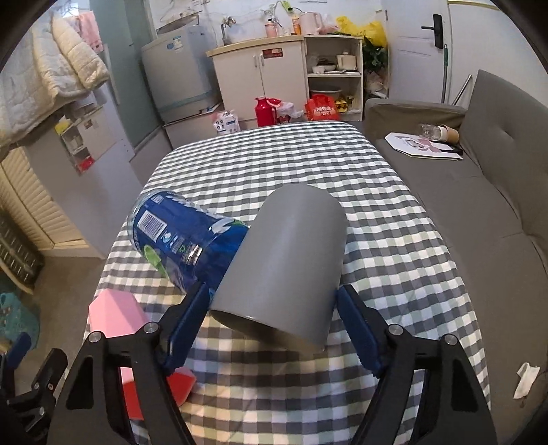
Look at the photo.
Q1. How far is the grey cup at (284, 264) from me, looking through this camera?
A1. 10.2 cm

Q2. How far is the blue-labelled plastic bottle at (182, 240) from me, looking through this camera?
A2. 12.9 cm

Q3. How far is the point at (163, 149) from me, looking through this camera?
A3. 160.7 cm

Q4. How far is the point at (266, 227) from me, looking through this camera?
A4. 12.0 cm

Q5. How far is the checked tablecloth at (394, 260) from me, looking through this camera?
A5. 16.4 cm

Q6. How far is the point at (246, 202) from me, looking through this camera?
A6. 24.4 cm

